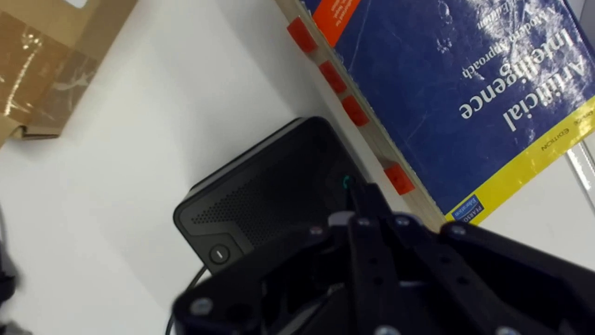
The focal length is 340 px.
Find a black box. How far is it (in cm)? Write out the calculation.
Position in the image: (279, 186)
Edges: (192, 248), (345, 148)
Apparent size = √((345 − 192)² + (248 − 148)²) = 183 px
Physical size ≈ 12.0 cm
Distance from the camera = focal length × physical size / apparent size = 340 × 12.0 / 183 = 22.3 cm
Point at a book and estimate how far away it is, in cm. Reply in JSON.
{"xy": [418, 93], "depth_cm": 26.0}
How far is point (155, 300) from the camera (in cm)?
28.8
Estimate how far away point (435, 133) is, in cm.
26.4
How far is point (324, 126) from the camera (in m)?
0.226
